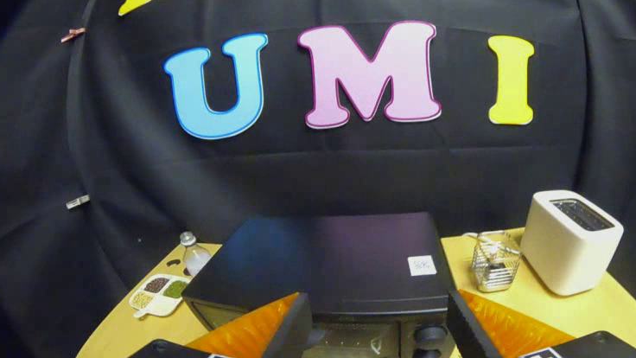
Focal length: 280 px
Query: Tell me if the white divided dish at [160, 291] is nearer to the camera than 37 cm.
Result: no
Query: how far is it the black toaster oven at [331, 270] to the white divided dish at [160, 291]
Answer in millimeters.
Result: The Euclidean distance from the black toaster oven at [331, 270] to the white divided dish at [160, 291] measures 503 mm.
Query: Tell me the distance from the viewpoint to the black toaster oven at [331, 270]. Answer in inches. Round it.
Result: The z-distance from the camera to the black toaster oven at [331, 270] is 12 in.
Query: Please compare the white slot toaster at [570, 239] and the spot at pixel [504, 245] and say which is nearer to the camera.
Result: From the camera's viewpoint, the closer of the white slot toaster at [570, 239] and the spot at pixel [504, 245] is the white slot toaster at [570, 239].
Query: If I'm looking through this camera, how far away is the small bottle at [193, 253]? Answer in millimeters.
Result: Relative to the camera, the small bottle at [193, 253] sits at a depth of 473 mm.
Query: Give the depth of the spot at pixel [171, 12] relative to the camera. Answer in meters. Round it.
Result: The spot at pixel [171, 12] lies at roughly 0.63 m from the camera.
